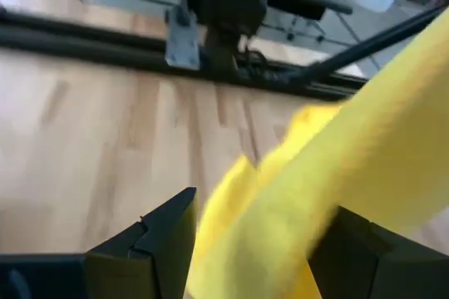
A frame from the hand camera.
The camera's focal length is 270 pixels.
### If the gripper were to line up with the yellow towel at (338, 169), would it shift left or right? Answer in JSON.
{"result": "right"}

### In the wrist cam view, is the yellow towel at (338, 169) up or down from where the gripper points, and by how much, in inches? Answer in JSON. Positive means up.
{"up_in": 0.7}

